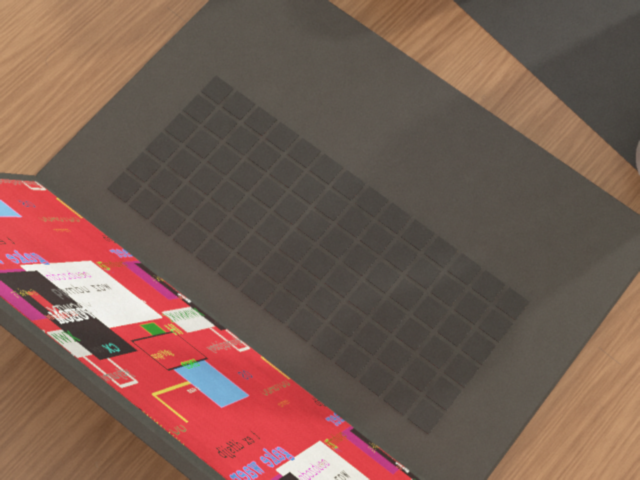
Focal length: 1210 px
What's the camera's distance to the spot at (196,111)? 824 millimeters
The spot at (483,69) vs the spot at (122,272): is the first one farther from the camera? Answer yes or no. yes
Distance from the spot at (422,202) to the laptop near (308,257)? 86 millimeters
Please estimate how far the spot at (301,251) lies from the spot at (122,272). 122 millimeters
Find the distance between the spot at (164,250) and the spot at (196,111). 103 millimeters
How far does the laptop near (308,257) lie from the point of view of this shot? 786 millimeters
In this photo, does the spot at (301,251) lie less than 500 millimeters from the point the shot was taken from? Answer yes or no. no
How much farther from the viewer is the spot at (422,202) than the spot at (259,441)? 189 millimeters
